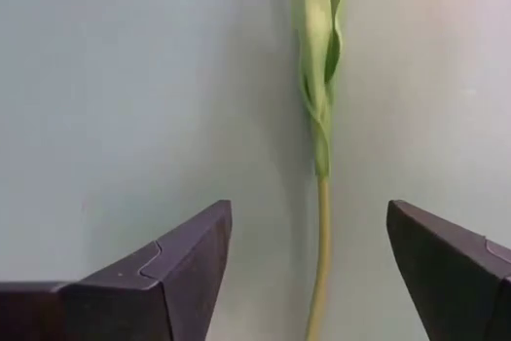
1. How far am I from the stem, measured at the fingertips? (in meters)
0.048
